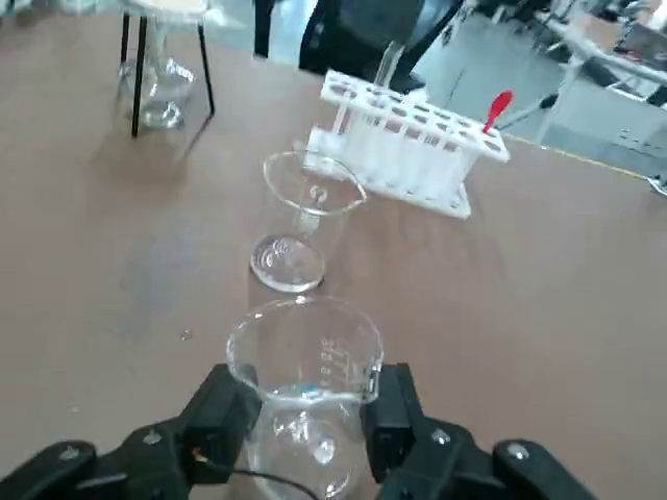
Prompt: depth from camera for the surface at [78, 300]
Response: It's about 11.4 inches away.

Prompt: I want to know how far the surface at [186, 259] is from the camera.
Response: 13.5 inches or so.

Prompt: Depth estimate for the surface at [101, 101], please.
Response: 18.3 inches from the camera.

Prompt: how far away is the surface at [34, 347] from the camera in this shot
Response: It's 10.2 inches away.

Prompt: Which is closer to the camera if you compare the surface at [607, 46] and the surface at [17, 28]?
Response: That's the surface at [17, 28].

